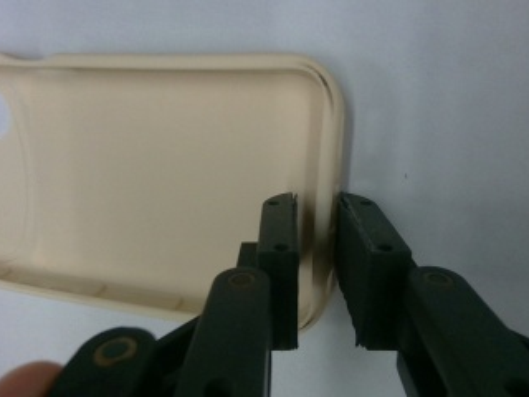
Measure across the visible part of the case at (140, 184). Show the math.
Real size ~ 8.9 cm
Endpoints: (140, 57), (140, 310)
Size in the image = 310 - 57 = 253 px
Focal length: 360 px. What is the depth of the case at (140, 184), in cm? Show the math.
Depth = focal length * real size / size in the image = 360 * 8.9 / 253 = 12.7 cm
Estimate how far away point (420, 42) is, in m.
0.096
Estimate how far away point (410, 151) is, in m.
0.102
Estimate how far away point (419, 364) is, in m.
0.064
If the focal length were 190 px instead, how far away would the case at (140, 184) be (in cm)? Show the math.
Depth = focal length * real size / size in the image = 190 * 8.9 / 253 = 6.7 cm
